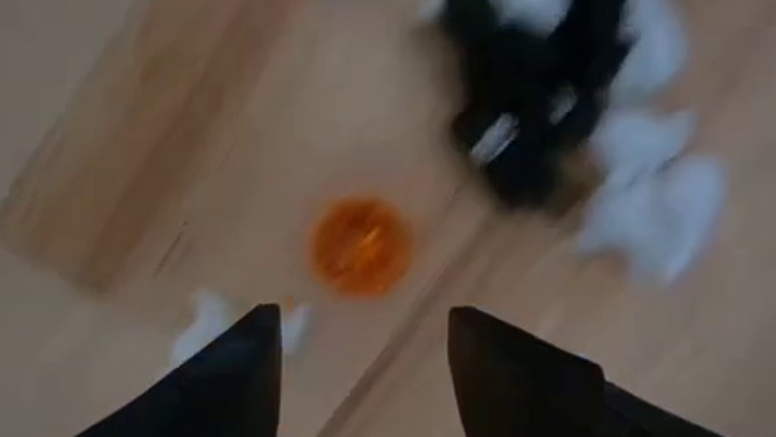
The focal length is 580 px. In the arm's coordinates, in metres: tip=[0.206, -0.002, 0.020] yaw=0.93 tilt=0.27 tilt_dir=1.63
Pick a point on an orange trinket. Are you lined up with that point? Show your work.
Orange trinket: pixel (359, 246)
Where the gripper would land: (342, 296)
Offset right in the image: about 0.004 m
Offset up in the image: about 0.013 m
Image right, in the arm's axes = (cos(yaw), sin(yaw)) = (cos(0.93), sin(0.93)) = (0.598, 0.802)
Image up, in the arm's axes = (-sin(yaw), cos(yaw)) = (-0.802, 0.598)
Move = offset right * image right + offset up * image up = 0.004 * (0.598, 0.802) + 0.013 * (-0.802, 0.598) = (-0.008, 0.011) m
Goal = tip + move = (0.206, -0.002) + (-0.008, 0.011) = (0.198, 0.009) m
Length of the move = sqrt((-0.008)^2 + 0.011^2) = 0.014 m
Lined up (within 0.02 m)? 0.014 < 0.02, so yes
